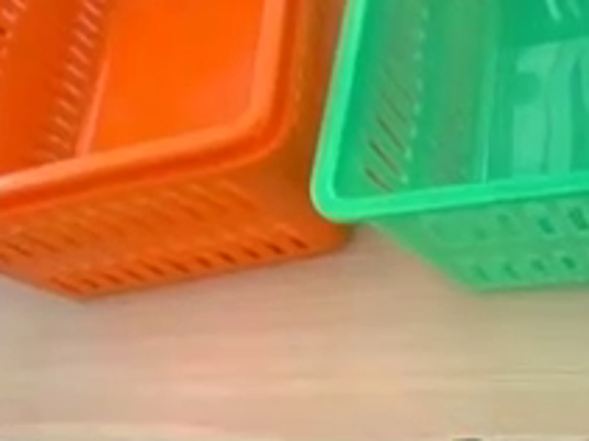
[INFO] the spot at <258, 210> depth value: 9 inches
[INFO] viewer distance to the spot at <406, 115>: 9 inches
[INFO] Euclidean the spot at <230, 188>–the spot at <406, 115>: 2 inches
[INFO] straight-line distance the spot at <528, 417> to the spot at <171, 160>: 4 inches
